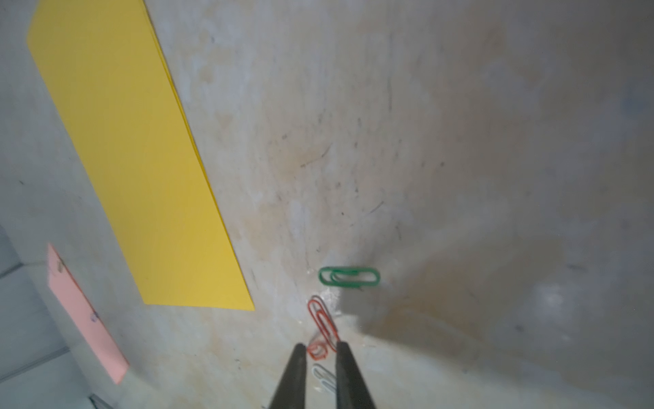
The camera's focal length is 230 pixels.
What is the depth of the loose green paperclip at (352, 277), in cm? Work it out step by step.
Real size ≈ 2.8 cm
Opposite edges: (317, 276), (380, 278)
Size in pixels = √((380 - 317)² + (278 - 276)²) = 63 px
Depth = focal length · real size / size in pixels = 230 · 2.8 / 63 = 10.2 cm
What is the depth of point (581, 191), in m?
0.055
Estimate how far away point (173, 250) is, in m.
0.158
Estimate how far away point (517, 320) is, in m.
0.069
